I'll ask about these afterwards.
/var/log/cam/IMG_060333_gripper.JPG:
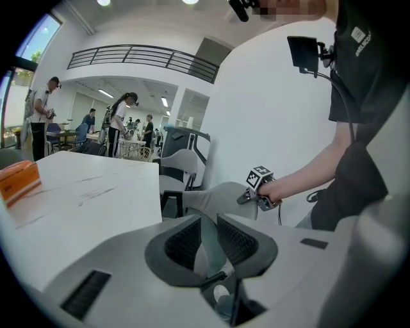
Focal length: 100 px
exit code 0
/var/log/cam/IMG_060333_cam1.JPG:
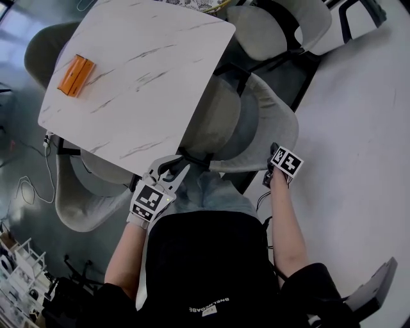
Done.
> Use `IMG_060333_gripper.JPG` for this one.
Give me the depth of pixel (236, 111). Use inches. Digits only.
47.1
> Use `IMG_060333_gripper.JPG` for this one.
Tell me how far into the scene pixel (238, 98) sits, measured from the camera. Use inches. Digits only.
46.4
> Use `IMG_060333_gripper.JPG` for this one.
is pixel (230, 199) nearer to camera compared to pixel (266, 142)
yes
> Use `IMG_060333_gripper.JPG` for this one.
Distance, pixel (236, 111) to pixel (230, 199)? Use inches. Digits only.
47.0
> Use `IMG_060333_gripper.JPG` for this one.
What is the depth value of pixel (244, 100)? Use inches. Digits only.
41.5
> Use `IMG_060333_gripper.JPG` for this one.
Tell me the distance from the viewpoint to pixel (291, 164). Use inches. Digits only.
19.6
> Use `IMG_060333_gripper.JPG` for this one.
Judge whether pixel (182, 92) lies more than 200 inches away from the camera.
no
